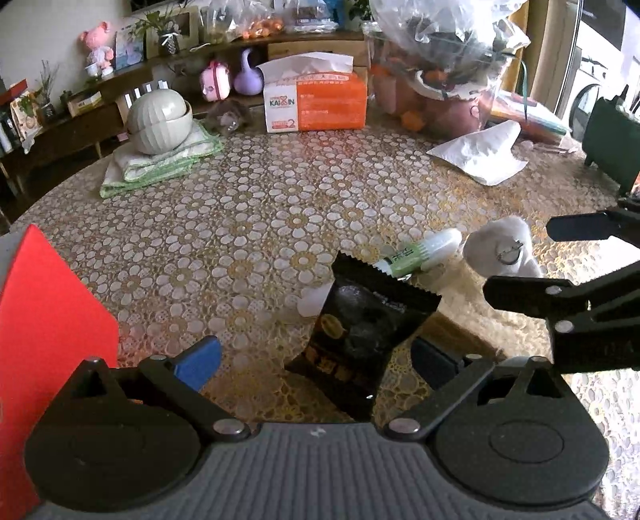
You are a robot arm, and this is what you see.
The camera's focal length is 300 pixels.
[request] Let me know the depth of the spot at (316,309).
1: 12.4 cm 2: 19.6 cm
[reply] 2
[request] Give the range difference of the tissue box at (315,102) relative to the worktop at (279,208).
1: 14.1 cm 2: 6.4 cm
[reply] 2
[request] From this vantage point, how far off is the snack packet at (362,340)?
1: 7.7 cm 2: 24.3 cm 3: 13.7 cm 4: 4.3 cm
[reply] 3
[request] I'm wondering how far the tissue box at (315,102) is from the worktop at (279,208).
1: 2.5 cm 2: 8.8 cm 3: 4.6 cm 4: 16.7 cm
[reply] 4
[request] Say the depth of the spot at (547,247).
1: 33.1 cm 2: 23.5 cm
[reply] 2
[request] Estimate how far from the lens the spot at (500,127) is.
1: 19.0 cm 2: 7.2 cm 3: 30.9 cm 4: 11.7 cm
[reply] 3
